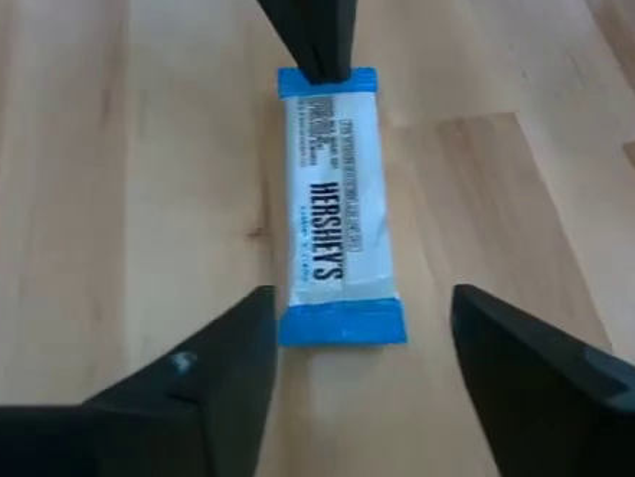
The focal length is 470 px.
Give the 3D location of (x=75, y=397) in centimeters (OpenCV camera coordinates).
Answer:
(-6.5, 4.3, 12.9)

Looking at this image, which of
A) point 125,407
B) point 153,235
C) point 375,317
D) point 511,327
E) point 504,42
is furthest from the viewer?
point 504,42

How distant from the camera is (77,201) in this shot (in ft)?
0.503

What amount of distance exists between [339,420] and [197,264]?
60 mm

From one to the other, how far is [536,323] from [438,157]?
0.261 ft

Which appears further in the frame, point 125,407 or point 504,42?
point 504,42

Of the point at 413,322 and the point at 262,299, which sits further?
the point at 413,322

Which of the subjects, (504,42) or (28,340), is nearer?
(28,340)

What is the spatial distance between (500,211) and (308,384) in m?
0.077

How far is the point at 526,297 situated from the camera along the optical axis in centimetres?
13.2

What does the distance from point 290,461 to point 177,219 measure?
3.06 inches

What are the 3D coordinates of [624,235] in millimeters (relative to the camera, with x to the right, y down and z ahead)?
(93, -1, 138)

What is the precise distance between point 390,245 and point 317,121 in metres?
0.047

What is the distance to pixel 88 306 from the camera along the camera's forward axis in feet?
0.455

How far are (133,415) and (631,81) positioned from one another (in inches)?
7.41

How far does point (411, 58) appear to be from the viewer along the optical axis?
0.170m

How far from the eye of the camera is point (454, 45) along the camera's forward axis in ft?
0.561

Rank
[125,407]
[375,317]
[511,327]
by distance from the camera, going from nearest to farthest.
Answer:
1. [125,407]
2. [511,327]
3. [375,317]

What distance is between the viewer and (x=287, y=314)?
129 mm

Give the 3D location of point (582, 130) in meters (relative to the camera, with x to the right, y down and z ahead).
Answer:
(0.089, -0.036, 0.153)

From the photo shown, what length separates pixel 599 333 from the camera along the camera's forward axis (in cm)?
12.7

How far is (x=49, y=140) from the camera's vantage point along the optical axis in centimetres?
16.3

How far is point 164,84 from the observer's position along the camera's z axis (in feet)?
0.561
